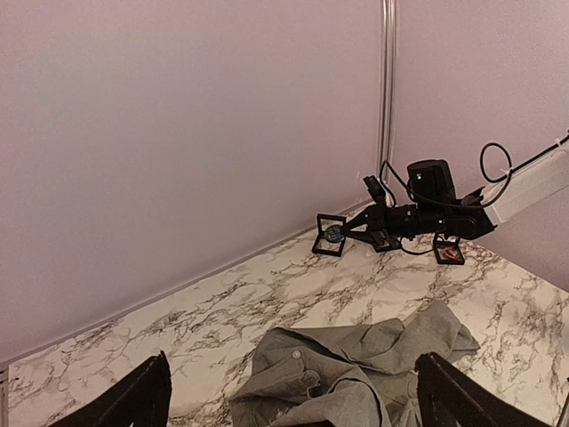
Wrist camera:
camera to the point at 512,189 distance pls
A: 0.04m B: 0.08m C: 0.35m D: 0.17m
C

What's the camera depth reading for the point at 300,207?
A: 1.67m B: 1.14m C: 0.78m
C

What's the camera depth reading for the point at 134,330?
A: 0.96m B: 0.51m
B

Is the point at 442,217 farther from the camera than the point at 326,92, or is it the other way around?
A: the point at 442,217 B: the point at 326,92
B

